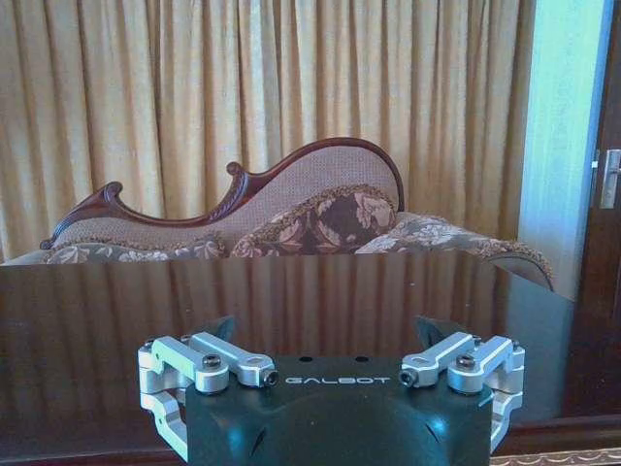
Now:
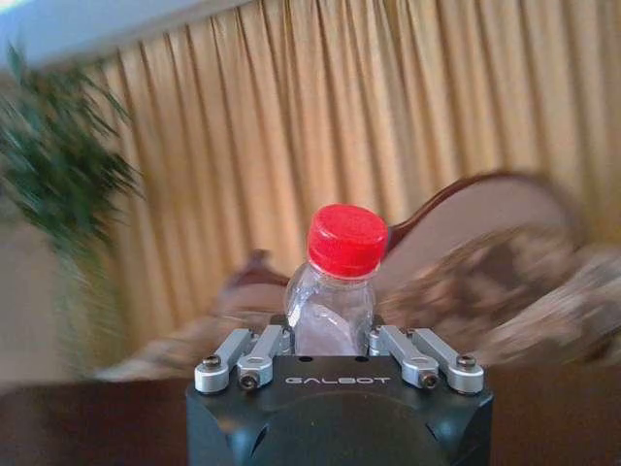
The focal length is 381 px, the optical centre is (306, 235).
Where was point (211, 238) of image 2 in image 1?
[46, 166]
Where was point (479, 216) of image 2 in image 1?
[329, 174]
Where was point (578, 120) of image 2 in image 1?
[411, 112]
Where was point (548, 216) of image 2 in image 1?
[381, 181]
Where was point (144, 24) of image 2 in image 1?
out of view
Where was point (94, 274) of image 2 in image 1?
out of view
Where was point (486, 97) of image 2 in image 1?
[347, 75]
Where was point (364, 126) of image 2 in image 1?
[235, 76]
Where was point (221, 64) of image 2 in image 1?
out of view
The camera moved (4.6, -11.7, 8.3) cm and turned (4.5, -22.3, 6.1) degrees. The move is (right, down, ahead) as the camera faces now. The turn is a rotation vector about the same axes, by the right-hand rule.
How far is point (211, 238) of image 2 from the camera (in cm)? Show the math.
Match in image 1: (46, 166)
Lens distortion: small
Corrected for the turn = (46, 166) rotated by (-4.5, 22.3, -6.1) degrees = (223, 221)
Parallax in y = 221 - 238 = -17 px
Pixels from centre = 221 - 235 = -14 px
Depth = (focal length * move down - pixels from centre * move ahead) / parallax = (381 * (-11.7) - (-14) * 8.3) / (-17) = (-4457.7 - (-116.2)) / (-17) = -4341.5 / (-17) = 255.4 cm
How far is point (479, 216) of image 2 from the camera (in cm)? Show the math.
Match in image 1: (329, 174)
Lens distortion: small
Corrected for the turn = (329, 174) rotated by (-4.5, 22.3, -6.1) degrees = (482, 189)
Parallax in y = 189 - 216 = -27 px
Pixels from centre = 189 - 235 = -46 px
Depth = (focal length * move down - pixels from centre * move ahead) / parallax = (381 * (-11.7) - (-46) * 8.3) / (-27) = (-4457.7 - (-381.8)) / (-27) = -4075.9 / (-27) = 151.0 cm
